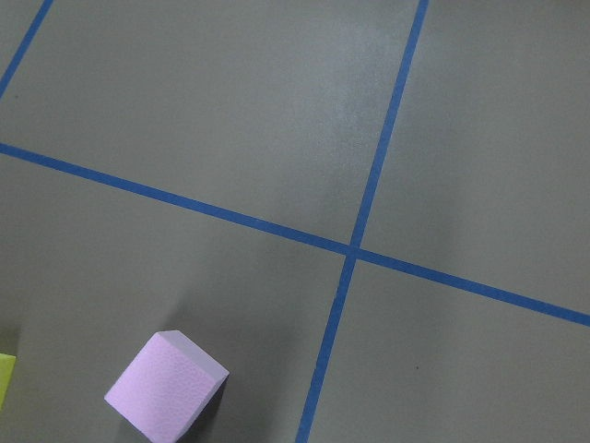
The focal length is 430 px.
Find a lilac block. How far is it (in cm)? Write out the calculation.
Location: (171, 378)
Opposite edges: (132, 360), (198, 412)
Apparent size = sqrt((198 - 132)**2 + (412 - 360)**2) = 84 px
Real size ~ 6.3 cm
Depth = focal length * real size / apparent size = 430 * 6.3 / 84 = 32.2 cm
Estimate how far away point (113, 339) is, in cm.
38.5
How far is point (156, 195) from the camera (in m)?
0.418
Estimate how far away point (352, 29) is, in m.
0.460
